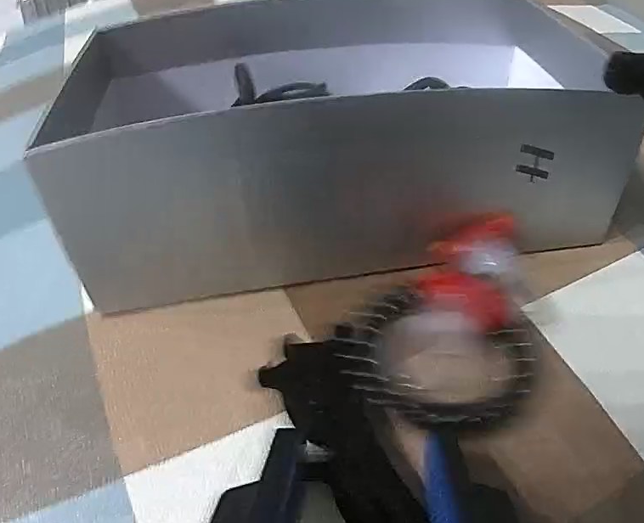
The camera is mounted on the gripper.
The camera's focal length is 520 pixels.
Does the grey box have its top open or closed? The box is open at the top.
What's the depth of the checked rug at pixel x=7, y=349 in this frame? Roughly 15.4 centimetres.
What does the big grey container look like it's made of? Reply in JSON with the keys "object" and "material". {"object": "grey container", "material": "cardboard"}
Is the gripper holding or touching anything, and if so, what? a black ring-shaped coil with red parts
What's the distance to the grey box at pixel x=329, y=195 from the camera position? It's roughly 14.4 centimetres from the lens.
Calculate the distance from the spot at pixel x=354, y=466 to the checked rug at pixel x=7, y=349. Roughly 12.5 centimetres in a straight line.
